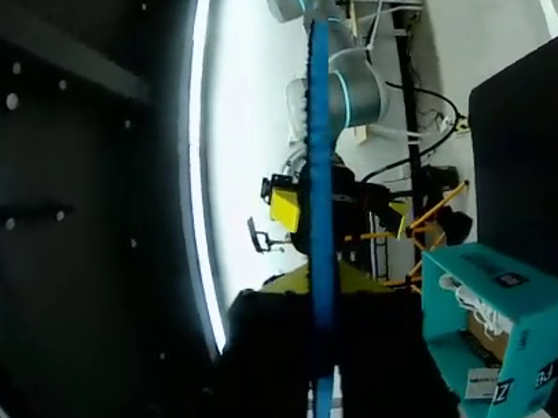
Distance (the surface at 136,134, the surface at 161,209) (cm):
93.8
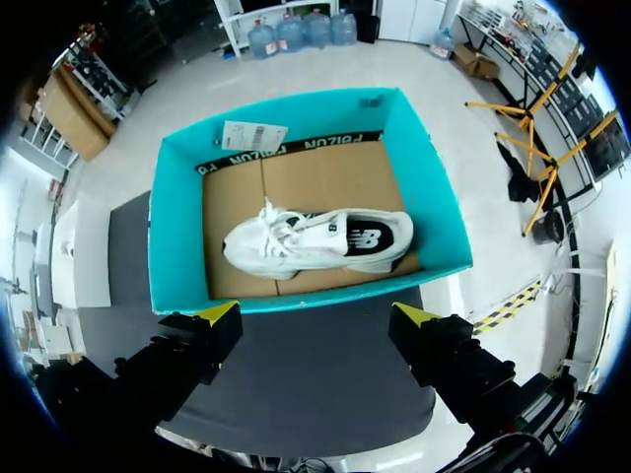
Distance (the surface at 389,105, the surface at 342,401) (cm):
53.4
